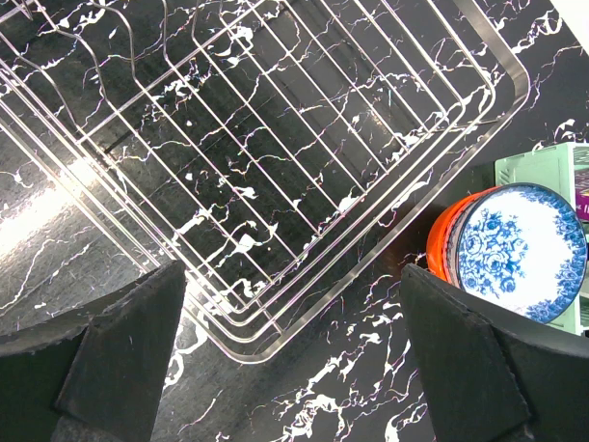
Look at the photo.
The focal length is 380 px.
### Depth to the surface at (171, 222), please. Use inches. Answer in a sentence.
I'd say 13.4 inches.

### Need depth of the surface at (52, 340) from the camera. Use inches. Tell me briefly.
Close to 3.0 inches.

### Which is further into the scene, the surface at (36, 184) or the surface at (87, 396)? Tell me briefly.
The surface at (36, 184), I'd say.

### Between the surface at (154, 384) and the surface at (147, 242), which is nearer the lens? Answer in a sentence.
That's the surface at (154, 384).

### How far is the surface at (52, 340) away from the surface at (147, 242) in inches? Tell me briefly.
10.7 inches

